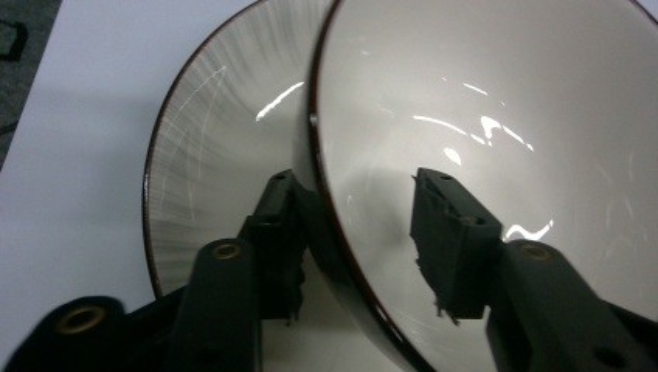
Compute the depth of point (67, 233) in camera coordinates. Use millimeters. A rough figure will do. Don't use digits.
one hundred four millimetres
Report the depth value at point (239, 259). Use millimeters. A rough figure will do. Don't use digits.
sixty-four millimetres
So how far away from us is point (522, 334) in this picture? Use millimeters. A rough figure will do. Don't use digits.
sixty-one millimetres
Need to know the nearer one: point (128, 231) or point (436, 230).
point (436, 230)
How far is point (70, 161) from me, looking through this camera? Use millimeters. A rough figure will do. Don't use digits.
one hundred eleven millimetres
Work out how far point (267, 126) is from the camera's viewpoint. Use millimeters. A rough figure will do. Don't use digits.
one hundred twenty-six millimetres
